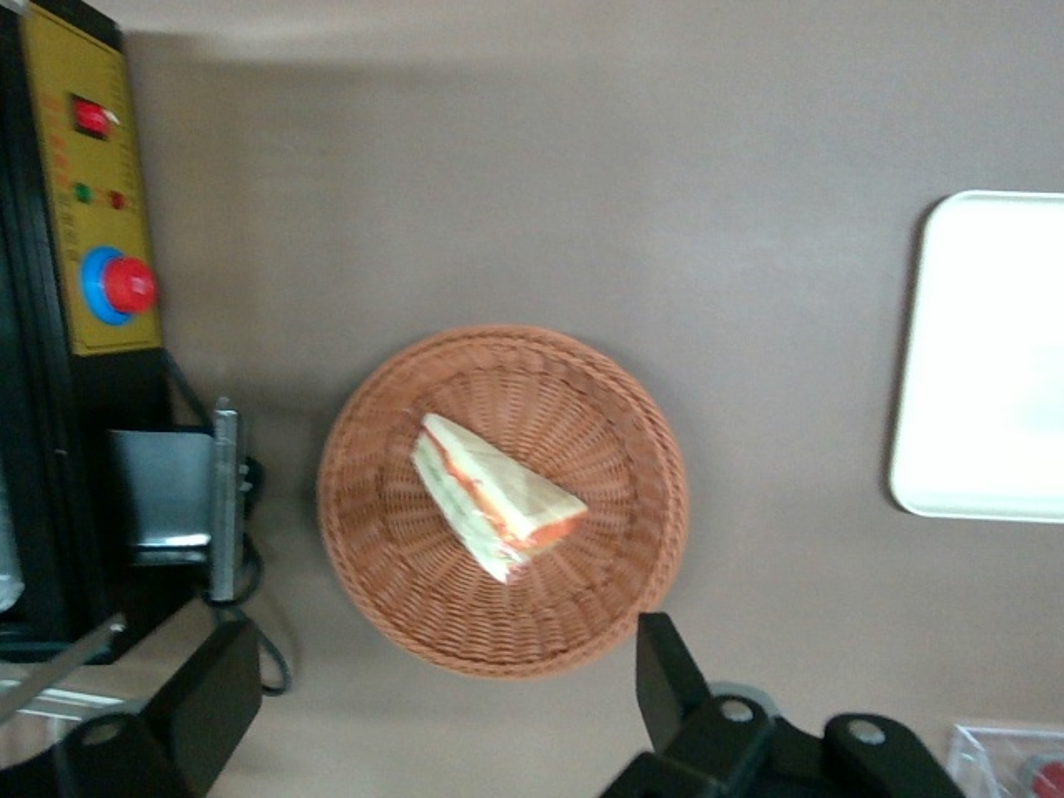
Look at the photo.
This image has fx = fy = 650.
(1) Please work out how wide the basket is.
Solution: About 0.292 m
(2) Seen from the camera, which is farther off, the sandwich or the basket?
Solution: The basket
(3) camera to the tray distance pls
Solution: About 0.529 m
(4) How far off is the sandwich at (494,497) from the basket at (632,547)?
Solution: About 0.148 m
